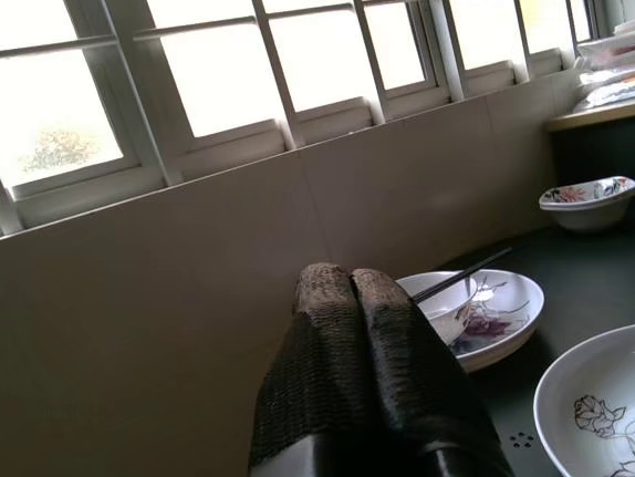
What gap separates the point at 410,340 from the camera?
0.069 meters

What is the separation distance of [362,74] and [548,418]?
1.923 feet

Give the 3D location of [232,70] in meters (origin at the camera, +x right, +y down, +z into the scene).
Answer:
(-0.118, -0.234, 0.638)

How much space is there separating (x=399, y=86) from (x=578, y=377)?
1.926 feet

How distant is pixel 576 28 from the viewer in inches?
41.27

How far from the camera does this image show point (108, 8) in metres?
0.535

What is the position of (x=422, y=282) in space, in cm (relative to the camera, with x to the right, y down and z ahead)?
(12.2, 5.2, 53.1)

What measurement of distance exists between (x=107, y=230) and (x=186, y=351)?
164 mm

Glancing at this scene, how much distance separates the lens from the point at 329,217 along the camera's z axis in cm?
62.3

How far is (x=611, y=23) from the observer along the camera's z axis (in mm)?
1100

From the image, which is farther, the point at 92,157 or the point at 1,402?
the point at 92,157

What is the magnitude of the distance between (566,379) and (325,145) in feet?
1.325

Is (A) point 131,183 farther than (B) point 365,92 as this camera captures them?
No

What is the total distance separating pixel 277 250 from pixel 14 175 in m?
0.308

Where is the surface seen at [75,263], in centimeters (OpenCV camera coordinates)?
(-24.8, 2.6, 47.3)

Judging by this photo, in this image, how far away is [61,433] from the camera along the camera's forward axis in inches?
18.88

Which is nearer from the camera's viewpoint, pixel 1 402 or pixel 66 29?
pixel 1 402

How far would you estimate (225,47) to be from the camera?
630 mm

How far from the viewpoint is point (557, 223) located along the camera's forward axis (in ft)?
2.242

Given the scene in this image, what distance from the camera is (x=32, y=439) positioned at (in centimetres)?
46.8

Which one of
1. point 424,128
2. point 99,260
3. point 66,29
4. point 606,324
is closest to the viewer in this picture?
point 606,324

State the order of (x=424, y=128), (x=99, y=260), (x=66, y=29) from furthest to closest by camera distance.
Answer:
(x=424, y=128), (x=66, y=29), (x=99, y=260)

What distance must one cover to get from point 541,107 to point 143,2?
67.6cm
